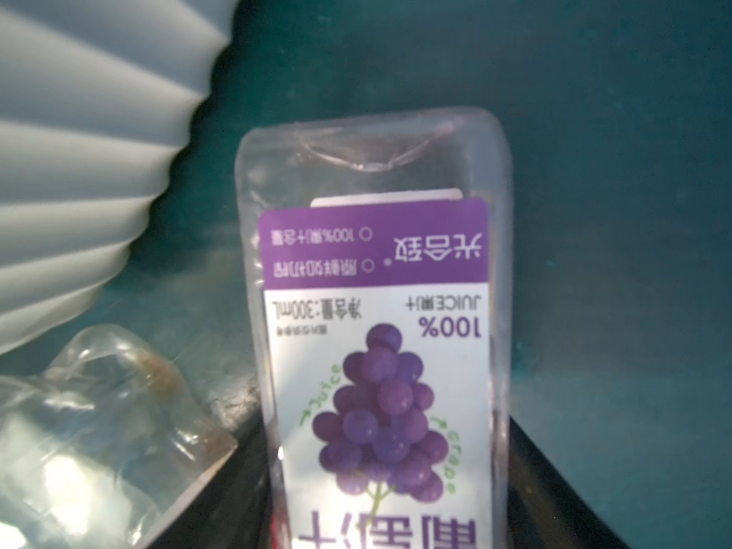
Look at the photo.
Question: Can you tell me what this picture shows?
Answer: A clear plastic grape juice bottle with a purple and white label appears upside down over a dark teal surface, with a white ridged object and a crumpled piece of clear plastic to the left.

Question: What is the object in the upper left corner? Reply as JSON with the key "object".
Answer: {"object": "white ridged object"}

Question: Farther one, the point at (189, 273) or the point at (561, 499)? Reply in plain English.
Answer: Between the point at (561, 499) and the point at (189, 273), the one that lies farther from the camera is the point at (189, 273).

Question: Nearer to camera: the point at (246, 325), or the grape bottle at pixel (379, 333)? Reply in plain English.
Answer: Comparing how far the point at (246, 325) and the grape bottle at pixel (379, 333) are from the camera, the nearer is the grape bottle at pixel (379, 333).

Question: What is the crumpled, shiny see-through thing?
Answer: A piece of clear plastic, possibly a bottle

